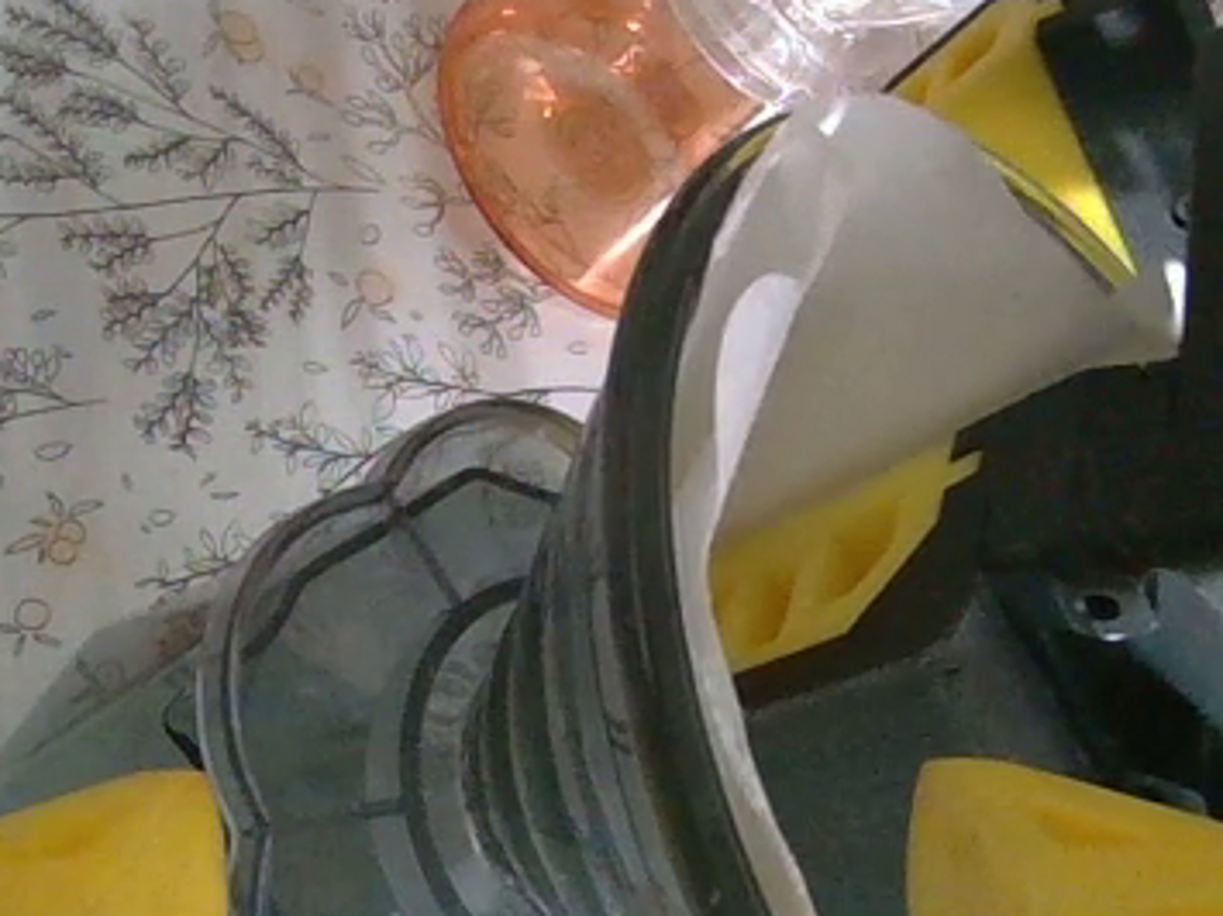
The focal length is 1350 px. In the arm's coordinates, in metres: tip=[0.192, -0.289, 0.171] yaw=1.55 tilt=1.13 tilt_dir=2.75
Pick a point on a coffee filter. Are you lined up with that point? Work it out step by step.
Coffee filter: pixel (911, 249)
Where the gripper would land if lowered straight down: (568, 827)
Gap right in the picture ≈ 0.035 m
Gap up in the picture ≈ 0.058 m
Picture right, in the arm's axes = (cos(yaw), sin(yaw)) = (cos(1.55), sin(1.55)) = (0.021, 1.000)
Picture up, in the arm's axes = (-sin(yaw), cos(yaw)) = (-1.000, 0.021)
Move = gap right · picture right + gap up · picture up = 0.035 · (0.021, 1.000) + 0.058 · (-1.000, 0.021) = (-0.057, 0.036) m
New position = tip + move = (0.192, -0.289) + (-0.057, 0.036) = (0.135, -0.253) m
Distance to move = √((-0.057)² + 0.036²) = 0.067 m
Lined up (within 0.02 m)? 0.067 ≥ 0.02, so no
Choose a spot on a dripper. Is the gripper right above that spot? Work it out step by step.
Dripper: pixel (463, 783)
Where the gripper would land if lowered straight down: (568, 827)
Gap right in the picture ≈ 0.025 m, after correcting for the viewing angle (in raw pixels, the point is left of the landing spot)
Gap up in the picture ≈ 0.017 m
Picture right, in the arm's axes = (cos(yaw), sin(yaw)) = (cos(1.55), sin(1.55)) = (0.021, 1.000)
Picture up, in the arm's axes = (-sin(yaw), cos(yaw)) = (-1.000, 0.021)
Move = gap right · picture right + gap up · picture up = 0.025 · (0.021, 1.000) + 0.017 · (-1.000, 0.021) = (-0.016, 0.025) m
New position = tip + move = (0.192, -0.289) + (-0.016, 0.025) = (0.176, -0.264) m
Distance to move = √((-0.016)² + 0.025²) = 0.030 m
Lined up (within 0.02 m)? 0.030 ≥ 0.02, so no
